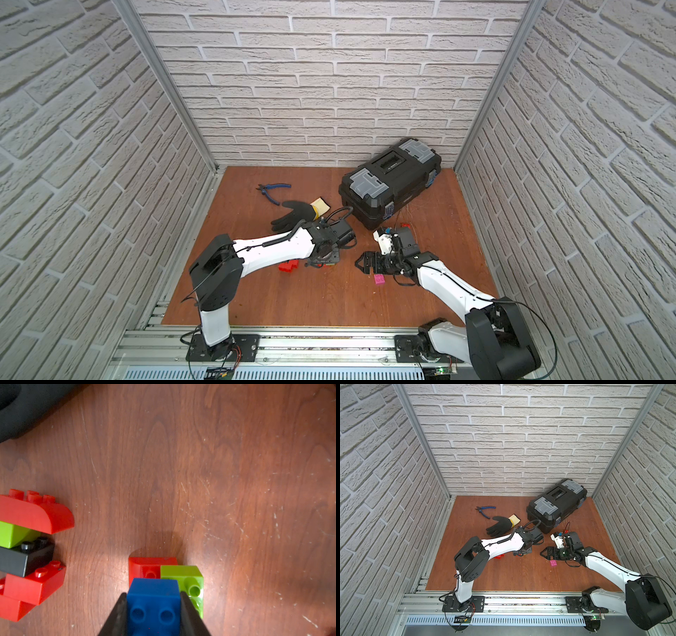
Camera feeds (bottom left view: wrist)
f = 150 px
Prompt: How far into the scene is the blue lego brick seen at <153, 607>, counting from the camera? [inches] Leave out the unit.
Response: 3.0

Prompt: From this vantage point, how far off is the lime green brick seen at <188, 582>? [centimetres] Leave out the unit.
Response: 10.8

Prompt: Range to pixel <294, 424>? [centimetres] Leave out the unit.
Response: 14.9

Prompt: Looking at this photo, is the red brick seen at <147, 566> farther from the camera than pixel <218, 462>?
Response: no

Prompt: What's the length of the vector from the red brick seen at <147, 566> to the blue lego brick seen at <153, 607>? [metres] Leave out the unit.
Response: 0.050

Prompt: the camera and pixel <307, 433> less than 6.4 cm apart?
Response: no

